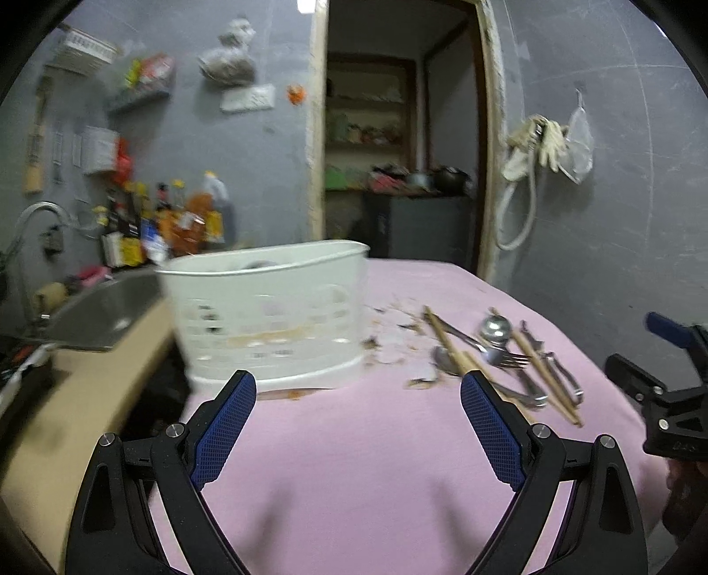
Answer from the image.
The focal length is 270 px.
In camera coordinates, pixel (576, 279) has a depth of 68.6 centimeters.
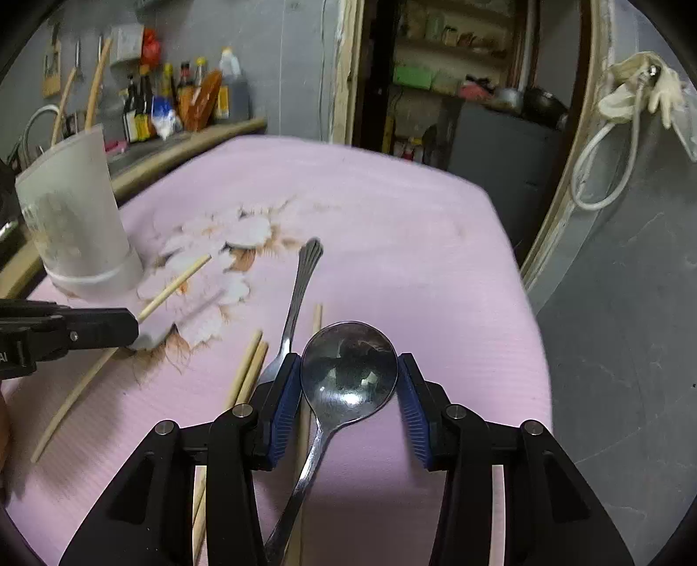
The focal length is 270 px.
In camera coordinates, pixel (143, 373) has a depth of 11.7 centimeters.
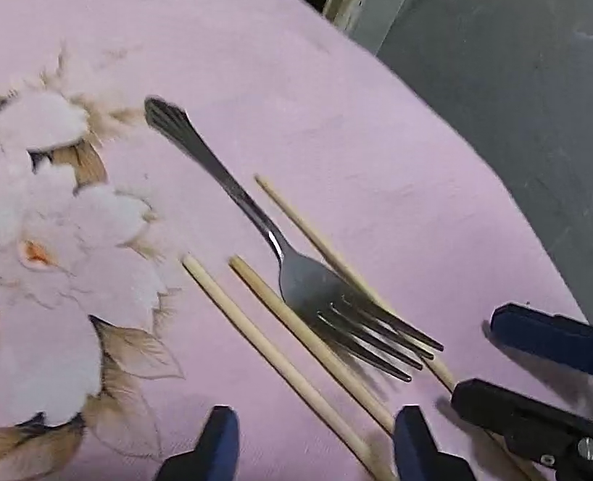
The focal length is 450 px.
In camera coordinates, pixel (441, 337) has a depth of 16.5 centimeters.
